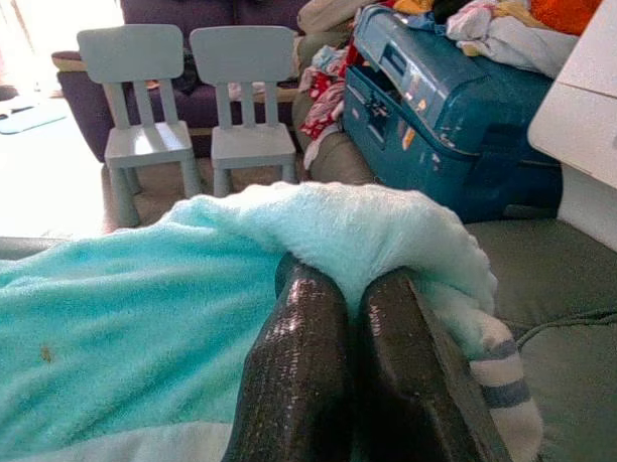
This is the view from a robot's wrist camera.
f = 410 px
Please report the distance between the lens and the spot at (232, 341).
In camera coordinates, the spot at (232, 341) has a depth of 10.3 centimeters.

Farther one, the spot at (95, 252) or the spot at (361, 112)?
Depth comparison of the spot at (95, 252) and the spot at (361, 112): the farther is the spot at (361, 112).

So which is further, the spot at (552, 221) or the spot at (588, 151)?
Out of the spot at (552, 221) and the spot at (588, 151), the one further from the camera is the spot at (552, 221).

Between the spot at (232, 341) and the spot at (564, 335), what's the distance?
The 3D distance between the spot at (232, 341) and the spot at (564, 335) comes to 46.0 centimeters.

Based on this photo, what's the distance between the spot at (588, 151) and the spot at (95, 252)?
The direct distance between the spot at (588, 151) and the spot at (95, 252) works out to 57.6 centimeters.

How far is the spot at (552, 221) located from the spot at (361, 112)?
The real-world distance between the spot at (552, 221) and the spot at (361, 112) is approximately 53.7 centimeters.

